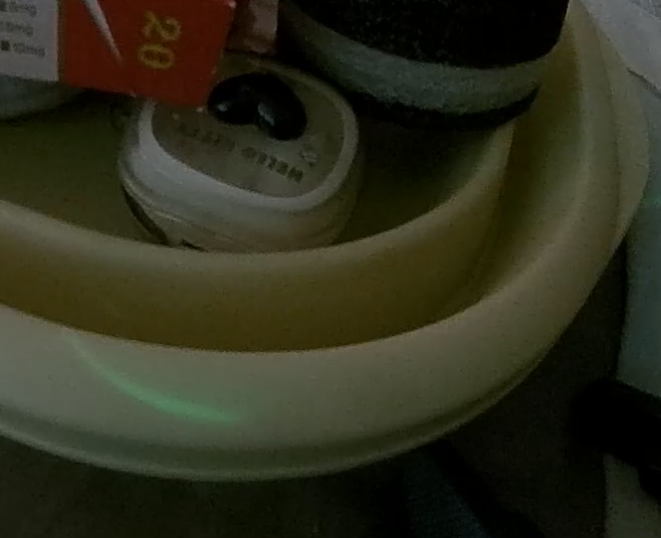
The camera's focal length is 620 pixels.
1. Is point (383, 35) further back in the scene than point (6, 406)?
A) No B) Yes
B) Yes
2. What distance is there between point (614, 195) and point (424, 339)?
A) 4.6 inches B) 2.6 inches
B) 2.6 inches
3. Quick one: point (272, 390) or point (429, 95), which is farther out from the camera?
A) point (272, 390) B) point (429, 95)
B) point (429, 95)
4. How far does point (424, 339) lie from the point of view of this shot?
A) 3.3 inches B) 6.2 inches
A) 3.3 inches
